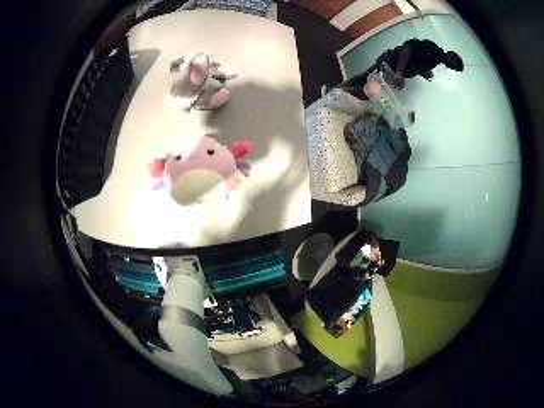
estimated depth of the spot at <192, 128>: 8.6 inches
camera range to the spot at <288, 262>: 47.6 inches
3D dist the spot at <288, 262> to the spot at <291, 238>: 11.3 inches
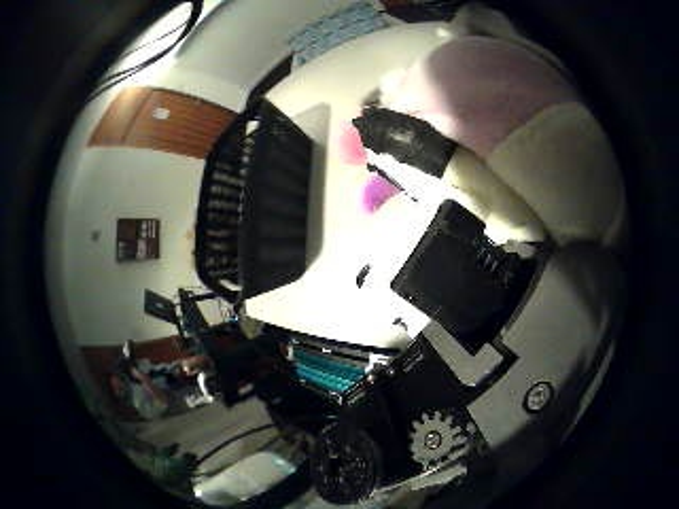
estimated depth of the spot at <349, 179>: 10.2 inches
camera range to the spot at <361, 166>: 9.7 inches
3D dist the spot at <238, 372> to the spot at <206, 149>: 120.0 inches
